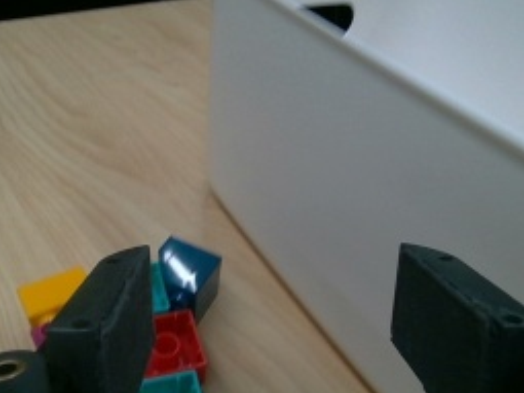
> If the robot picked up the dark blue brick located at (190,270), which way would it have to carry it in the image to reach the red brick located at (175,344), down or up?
Down.
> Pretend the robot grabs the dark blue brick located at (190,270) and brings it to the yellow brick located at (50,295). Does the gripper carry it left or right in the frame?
Left.
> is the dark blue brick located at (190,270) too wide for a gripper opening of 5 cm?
No.
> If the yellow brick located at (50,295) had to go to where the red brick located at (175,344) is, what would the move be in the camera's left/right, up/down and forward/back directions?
Right: 5.8 cm; down: 2.3 cm; forward: 0.1 cm.
